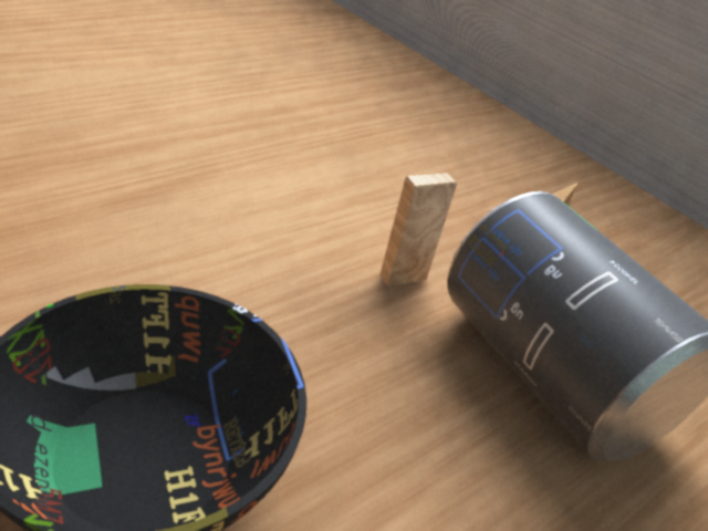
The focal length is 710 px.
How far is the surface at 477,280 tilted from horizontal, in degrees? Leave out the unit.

80

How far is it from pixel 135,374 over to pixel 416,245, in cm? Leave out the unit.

15.6

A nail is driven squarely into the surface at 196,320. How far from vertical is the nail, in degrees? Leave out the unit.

68

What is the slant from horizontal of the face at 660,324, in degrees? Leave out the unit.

16

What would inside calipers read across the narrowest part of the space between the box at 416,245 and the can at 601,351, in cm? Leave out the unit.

2.5

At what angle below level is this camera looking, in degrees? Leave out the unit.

37

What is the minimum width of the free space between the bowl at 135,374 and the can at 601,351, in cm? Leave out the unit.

10.1

